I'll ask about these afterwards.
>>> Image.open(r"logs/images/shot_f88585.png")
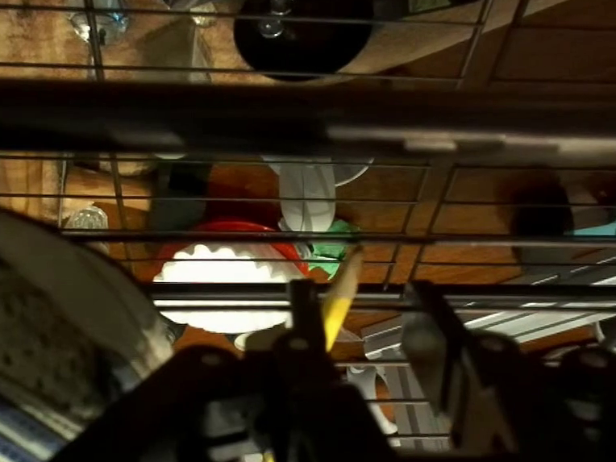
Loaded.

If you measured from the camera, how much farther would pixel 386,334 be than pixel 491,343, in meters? 0.618 m.
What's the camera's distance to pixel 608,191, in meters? 0.627 m.
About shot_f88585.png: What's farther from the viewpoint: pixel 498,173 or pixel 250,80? Pixel 498,173.
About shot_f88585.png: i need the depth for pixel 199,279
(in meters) 0.511 m.
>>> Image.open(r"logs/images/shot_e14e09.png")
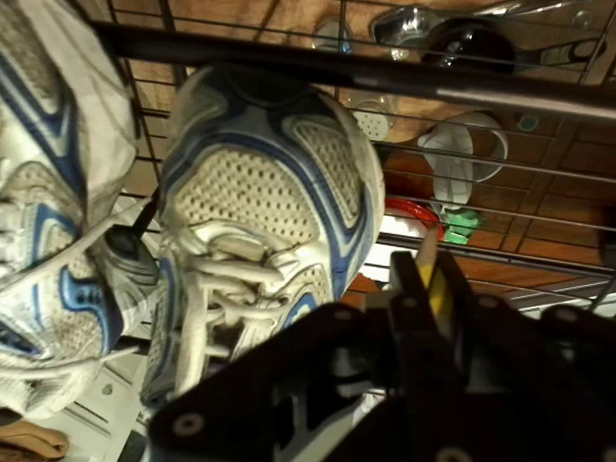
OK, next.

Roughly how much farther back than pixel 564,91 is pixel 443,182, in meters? 0.304 m.
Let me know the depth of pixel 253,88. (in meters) 0.176 m.
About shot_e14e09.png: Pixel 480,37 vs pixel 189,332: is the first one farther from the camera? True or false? True.
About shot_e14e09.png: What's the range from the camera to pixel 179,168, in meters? 0.188 m.
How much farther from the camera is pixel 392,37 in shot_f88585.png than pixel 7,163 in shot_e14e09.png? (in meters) 0.239 m.
